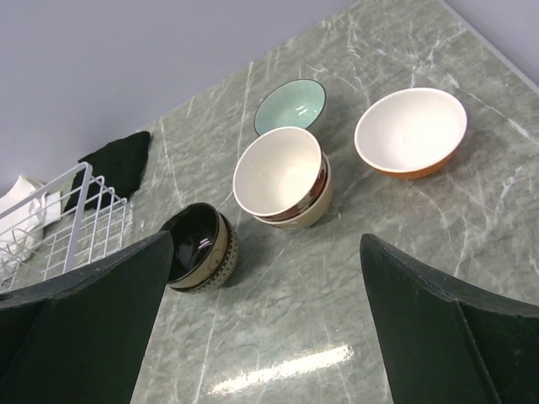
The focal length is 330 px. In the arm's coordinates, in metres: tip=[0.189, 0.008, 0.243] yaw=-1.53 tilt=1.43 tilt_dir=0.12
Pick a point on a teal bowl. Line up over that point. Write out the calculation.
Teal bowl: at (296, 104)
Spot straight below the gripper: (385, 328)
Error right in the image ≈ -0.074 m
Error up in the image ≈ 0.320 m
Image right, in the arm's axes = (cos(yaw), sin(yaw)) = (cos(-1.53), sin(-1.53)) = (0.041, -0.999)
Image up, in the arm's axes = (-sin(yaw), cos(yaw)) = (0.999, 0.041)
Move = error right · image right + error up · image up = -0.074 · (0.041, -0.999) + 0.320 · (0.999, 0.041) = (0.317, 0.087) m
Goal = tip + move = (0.189, 0.008) + (0.317, 0.087) = (0.506, 0.095) m
Length of the move = √(0.317² + 0.087²) = 0.329 m
Lined up before the move (within 0.02 m)? 0.329 ≥ 0.02, so no
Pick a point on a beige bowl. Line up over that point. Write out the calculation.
Beige bowl: at (408, 135)
Spot straight below the gripper: (385, 328)
Error right in the image ≈ 0.066 m
Error up in the image ≈ 0.218 m
Image right, in the arm's axes = (cos(yaw), sin(yaw)) = (cos(-1.53), sin(-1.53)) = (0.041, -0.999)
Image up, in the arm's axes = (-sin(yaw), cos(yaw)) = (0.999, 0.041)
Move = error right · image right + error up · image up = 0.066 · (0.041, -0.999) + 0.218 · (0.999, 0.041) = (0.220, -0.057) m
Goal = tip + move = (0.189, 0.008) + (0.220, -0.057) = (0.409, -0.049) m
Length of the move = √(0.220² + (-0.057)²) = 0.227 m
Lined up before the move (within 0.02 m)? 0.227 ≥ 0.02, so no
